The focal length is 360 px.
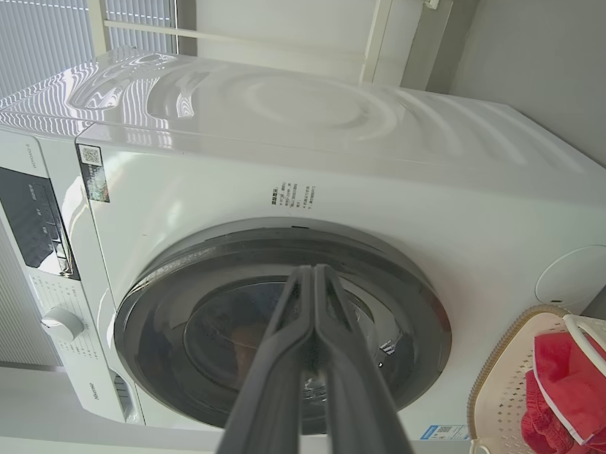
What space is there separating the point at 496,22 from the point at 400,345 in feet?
2.818

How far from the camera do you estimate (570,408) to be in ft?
1.295

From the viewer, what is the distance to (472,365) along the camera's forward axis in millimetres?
574

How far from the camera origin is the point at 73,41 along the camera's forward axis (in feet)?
3.943

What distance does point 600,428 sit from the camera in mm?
366

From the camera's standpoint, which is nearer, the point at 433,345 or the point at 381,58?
the point at 433,345

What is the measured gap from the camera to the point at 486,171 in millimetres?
442

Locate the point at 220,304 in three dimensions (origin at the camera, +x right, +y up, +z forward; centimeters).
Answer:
(-11.9, -11.0, 50.0)

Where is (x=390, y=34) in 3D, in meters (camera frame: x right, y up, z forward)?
(0.289, 0.642, 1.229)

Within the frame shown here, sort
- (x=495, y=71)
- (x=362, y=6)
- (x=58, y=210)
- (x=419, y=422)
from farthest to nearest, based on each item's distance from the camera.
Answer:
1. (x=362, y=6)
2. (x=495, y=71)
3. (x=419, y=422)
4. (x=58, y=210)

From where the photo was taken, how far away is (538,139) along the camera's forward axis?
615 millimetres

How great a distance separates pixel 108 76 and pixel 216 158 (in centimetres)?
33.6

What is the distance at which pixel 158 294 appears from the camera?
16.92 inches

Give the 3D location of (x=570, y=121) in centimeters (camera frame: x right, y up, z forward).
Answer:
(46.7, 18.5, 63.0)

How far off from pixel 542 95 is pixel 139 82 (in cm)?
74.3

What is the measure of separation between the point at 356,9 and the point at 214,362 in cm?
113.7

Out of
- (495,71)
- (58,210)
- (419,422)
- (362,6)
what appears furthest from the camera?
(362,6)

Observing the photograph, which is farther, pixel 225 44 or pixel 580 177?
pixel 225 44

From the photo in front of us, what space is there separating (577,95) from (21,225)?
87.2cm

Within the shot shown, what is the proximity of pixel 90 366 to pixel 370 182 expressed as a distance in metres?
0.545

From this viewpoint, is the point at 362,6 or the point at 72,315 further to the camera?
the point at 362,6

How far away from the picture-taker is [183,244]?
1.389 feet

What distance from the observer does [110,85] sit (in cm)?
53.5
